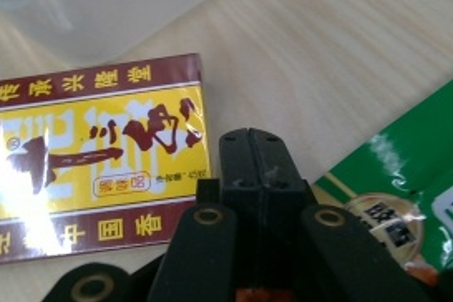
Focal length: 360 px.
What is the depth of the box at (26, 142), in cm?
13.7
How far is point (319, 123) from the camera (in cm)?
13.2
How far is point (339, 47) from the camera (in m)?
0.141
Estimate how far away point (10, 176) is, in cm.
13.1
